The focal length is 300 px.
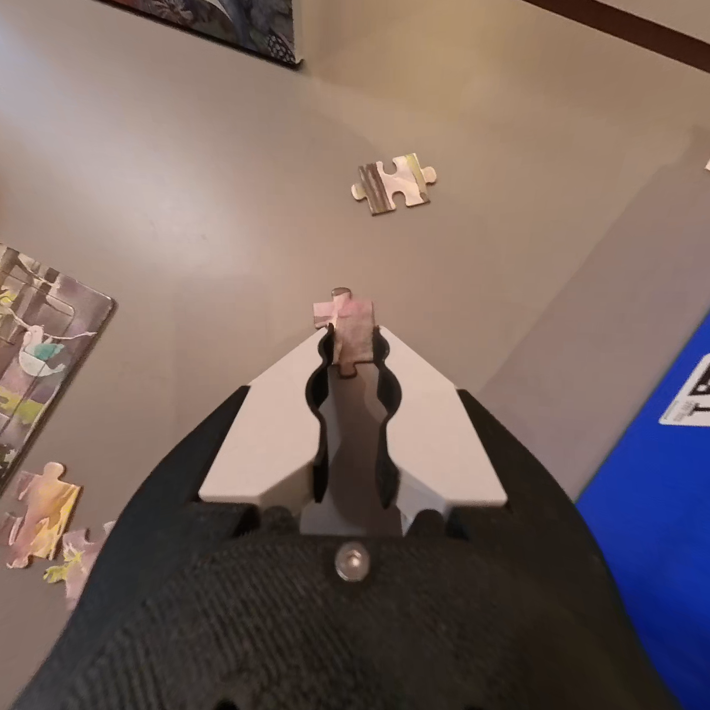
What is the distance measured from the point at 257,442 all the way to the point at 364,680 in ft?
0.161

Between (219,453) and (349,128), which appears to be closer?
(219,453)

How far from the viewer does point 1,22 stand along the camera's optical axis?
7.44 inches

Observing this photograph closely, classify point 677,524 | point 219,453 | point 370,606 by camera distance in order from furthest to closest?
point 677,524 → point 219,453 → point 370,606

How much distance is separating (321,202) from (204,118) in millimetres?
89

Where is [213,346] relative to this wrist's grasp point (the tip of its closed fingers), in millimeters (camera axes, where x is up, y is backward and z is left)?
(-10, -4, 74)

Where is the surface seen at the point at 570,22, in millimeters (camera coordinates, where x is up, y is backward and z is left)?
(206, -185, -134)

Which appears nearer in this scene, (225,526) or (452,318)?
(225,526)

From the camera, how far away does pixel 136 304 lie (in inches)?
6.30

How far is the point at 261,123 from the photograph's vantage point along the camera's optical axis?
17.7 cm

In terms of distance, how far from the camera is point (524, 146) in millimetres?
173

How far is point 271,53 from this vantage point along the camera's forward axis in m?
0.178

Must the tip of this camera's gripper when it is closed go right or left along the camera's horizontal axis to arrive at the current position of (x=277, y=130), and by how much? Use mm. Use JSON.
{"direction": "left", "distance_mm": 46}

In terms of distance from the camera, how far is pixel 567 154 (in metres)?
0.172

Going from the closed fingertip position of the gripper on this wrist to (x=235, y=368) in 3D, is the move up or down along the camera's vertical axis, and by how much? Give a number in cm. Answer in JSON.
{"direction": "down", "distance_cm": 2.2}

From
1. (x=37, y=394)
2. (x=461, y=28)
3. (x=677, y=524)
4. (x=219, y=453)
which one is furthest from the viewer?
(x=461, y=28)

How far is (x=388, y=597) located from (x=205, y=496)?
0.042 meters

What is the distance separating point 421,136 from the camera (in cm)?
17.5

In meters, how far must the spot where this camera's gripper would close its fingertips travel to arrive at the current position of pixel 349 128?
0.122

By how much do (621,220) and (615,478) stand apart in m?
0.137

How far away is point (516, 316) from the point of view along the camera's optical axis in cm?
15.8

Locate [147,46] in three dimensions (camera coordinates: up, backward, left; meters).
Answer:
(0.192, -0.186, 0.129)

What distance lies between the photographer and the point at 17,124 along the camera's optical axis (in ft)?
0.583

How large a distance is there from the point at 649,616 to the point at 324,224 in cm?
19.8

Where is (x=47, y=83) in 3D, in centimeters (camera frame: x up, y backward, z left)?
(16.6, -18.2, 18.8)

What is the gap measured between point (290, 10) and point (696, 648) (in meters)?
0.294

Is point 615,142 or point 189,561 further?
point 615,142
